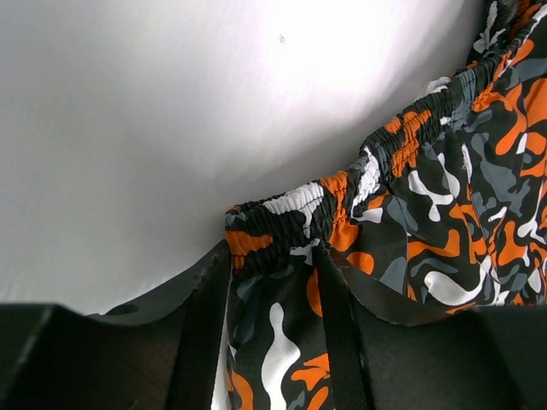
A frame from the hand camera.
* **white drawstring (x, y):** not in view
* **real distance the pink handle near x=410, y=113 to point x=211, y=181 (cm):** pink handle not found
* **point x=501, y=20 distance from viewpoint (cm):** 20
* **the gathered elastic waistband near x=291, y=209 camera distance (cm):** 14
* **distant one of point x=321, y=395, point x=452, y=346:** point x=321, y=395
